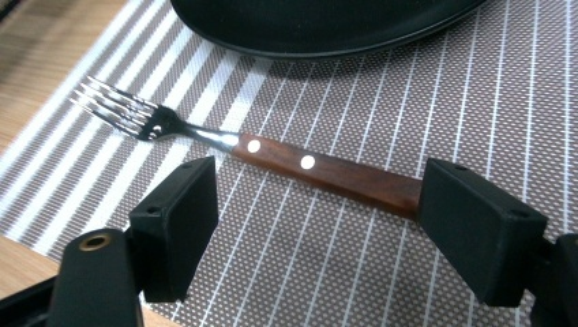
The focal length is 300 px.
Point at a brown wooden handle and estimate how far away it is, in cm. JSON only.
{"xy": [386, 190], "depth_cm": 11.4}
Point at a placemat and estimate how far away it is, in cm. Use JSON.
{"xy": [460, 98], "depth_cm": 13.5}
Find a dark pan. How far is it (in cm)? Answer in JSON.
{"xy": [273, 29], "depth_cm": 16.8}
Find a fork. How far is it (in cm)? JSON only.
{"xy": [149, 121], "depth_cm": 16.7}
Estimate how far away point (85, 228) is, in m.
0.148
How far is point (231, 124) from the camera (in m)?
0.158
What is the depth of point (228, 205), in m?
0.136
